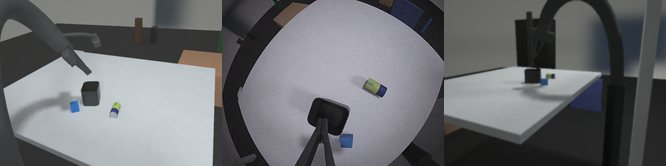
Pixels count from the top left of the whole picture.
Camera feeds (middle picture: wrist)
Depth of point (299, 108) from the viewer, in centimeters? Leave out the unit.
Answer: 30.4
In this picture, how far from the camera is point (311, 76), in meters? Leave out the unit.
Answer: 0.317
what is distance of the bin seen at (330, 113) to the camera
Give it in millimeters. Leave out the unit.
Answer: 276
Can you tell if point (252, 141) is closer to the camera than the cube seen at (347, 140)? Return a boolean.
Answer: False
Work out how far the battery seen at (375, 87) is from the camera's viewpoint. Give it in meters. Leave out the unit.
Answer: 0.234
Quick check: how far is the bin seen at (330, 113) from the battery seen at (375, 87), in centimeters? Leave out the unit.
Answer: 15.5
